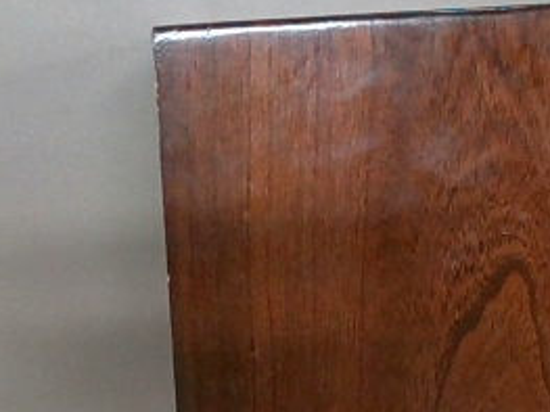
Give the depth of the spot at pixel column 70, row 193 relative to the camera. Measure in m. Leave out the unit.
0.564
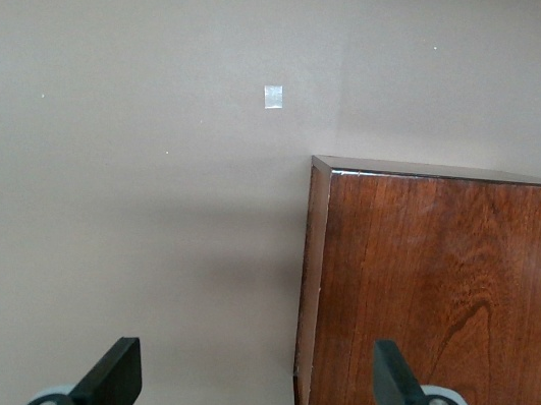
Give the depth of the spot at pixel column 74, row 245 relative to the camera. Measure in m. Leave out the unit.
0.579
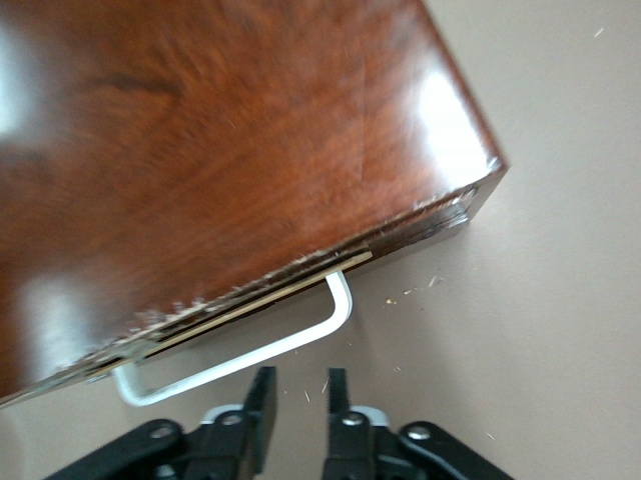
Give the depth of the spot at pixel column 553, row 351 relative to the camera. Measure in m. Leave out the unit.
0.323
